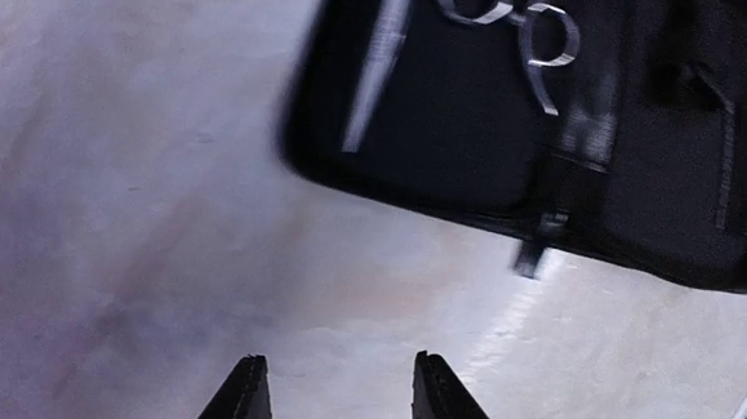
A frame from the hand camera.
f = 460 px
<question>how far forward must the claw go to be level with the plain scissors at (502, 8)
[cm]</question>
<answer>Approx. 10.0cm.</answer>
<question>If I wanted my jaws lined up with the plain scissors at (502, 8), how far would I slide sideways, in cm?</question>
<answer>Best guess: 6.1cm right.</answer>
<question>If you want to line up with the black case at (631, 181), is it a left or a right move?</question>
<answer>Looks like right.</answer>
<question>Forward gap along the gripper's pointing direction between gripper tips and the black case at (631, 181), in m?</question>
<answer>Something like 0.067m.</answer>
